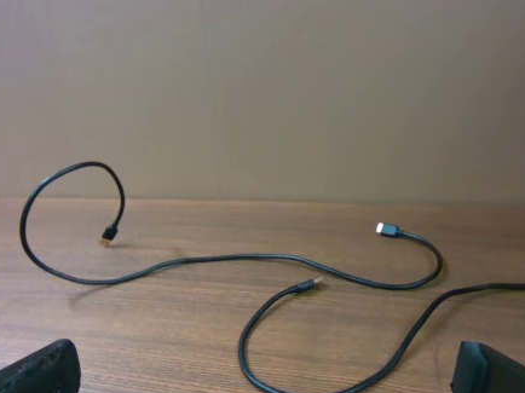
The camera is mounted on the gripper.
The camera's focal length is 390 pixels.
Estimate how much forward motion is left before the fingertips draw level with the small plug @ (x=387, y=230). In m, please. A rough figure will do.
In the pointing direction, the distance still to close between the jaws and the small plug @ (x=387, y=230) is 0.39 m.

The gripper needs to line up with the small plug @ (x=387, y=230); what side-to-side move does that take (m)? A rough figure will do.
Taken left-right from the claw, the small plug @ (x=387, y=230) is located 0.15 m to the right.

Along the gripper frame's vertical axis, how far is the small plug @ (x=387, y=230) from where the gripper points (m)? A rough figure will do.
The up/down move of the end effector in its own frame that lines it up with the small plug @ (x=387, y=230) is 0.16 m down.

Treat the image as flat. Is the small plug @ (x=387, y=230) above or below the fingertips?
In the image, the small plug @ (x=387, y=230) is above the fingertips.

